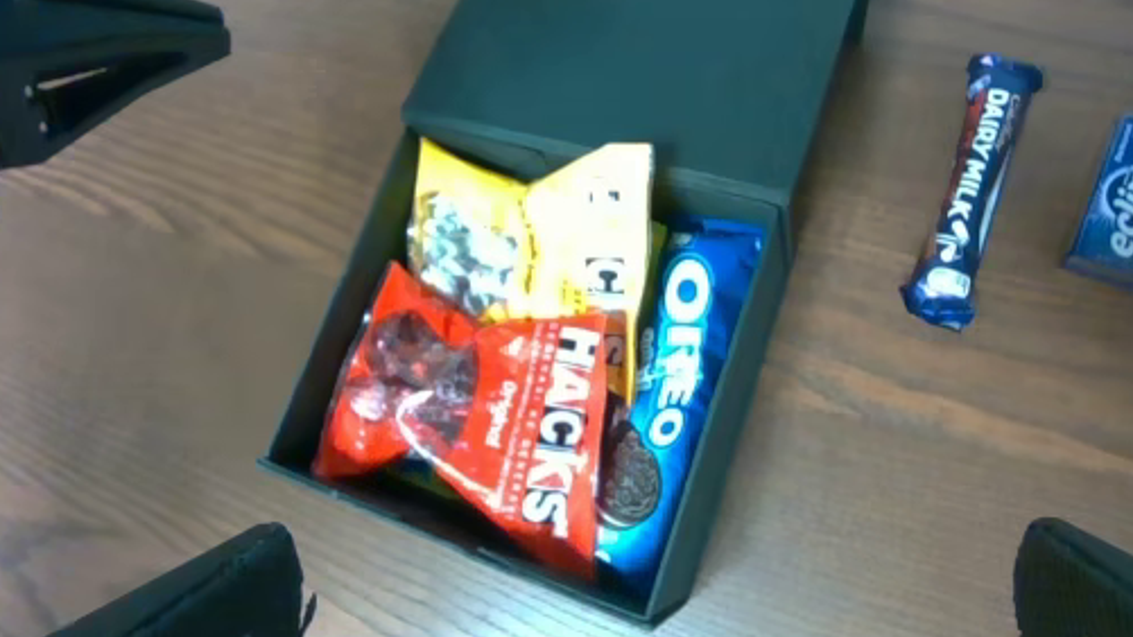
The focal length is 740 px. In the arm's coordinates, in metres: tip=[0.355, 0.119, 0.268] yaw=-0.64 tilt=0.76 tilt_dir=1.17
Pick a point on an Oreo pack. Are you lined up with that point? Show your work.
Oreo pack: pixel (711, 254)
Spot straight below the gripper: (776, 550)
Gap right in the image: about -0.020 m
Gap up in the image: about 0.131 m
Image right, in the arm's axes = (cos(yaw), sin(yaw)) = (cos(-0.64), sin(-0.64)) = (0.802, -0.597)
Image up, in the arm's axes = (-sin(yaw), cos(yaw)) = (0.597, 0.802)
Move = gap right * image right + gap up * image up = -0.020 * (0.802, -0.597) + 0.131 * (0.597, 0.802) = (0.062, 0.117) m
New position = tip + move = (0.355, 0.119) + (0.062, 0.117) = (0.417, 0.236) m
Length of the move = sqrt(0.062^2 + 0.117^2) = 0.132 m
Lined up (within 0.02 m)? 0.132 >= 0.02, so no
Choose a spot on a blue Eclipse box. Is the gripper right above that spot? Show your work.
Blue Eclipse box: pixel (1122, 245)
Spot straight below the gripper: (776, 550)
Gap right in the image: about 0.164 m
Gap up in the image: about 0.135 m
Image right, in the arm's axes = (cos(yaw), sin(yaw)) = (cos(-0.64), sin(-0.64)) = (0.802, -0.597)
Image up, in the arm's axes = (-sin(yaw), cos(yaw)) = (0.597, 0.802)
Move = gap right * image right + gap up * image up = 0.164 * (0.802, -0.597) + 0.135 * (0.597, 0.802) = (0.212, 0.010) m
New position = tip + move = (0.355, 0.119) + (0.212, 0.010) = (0.567, 0.129) m
Length of the move = sqrt(0.212^2 + 0.010^2) = 0.212 m
Lined up (within 0.02 m)? 0.212 >= 0.02, so no
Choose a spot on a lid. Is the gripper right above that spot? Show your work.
Lid: pixel (650, 23)
Spot straight below the gripper: (776, 550)
Gap right in the image: about -0.044 m
Gap up in the image: about 0.243 m
Image right, in the arm's axes = (cos(yaw), sin(yaw)) = (cos(-0.64), sin(-0.64)) = (0.802, -0.597)
Image up, in the arm's axes = (-sin(yaw), cos(yaw)) = (0.597, 0.802)
Move = gap right * image right + gap up * image up = -0.044 * (0.802, -0.597) + 0.243 * (0.597, 0.802) = (0.110, 0.221) m
New position = tip + move = (0.355, 0.119) + (0.110, 0.221) = (0.465, 0.340) m
Length of the move = sqrt(0.110^2 + 0.221^2) = 0.247 m
Lined up (within 0.02 m)? 0.247 >= 0.02, so no
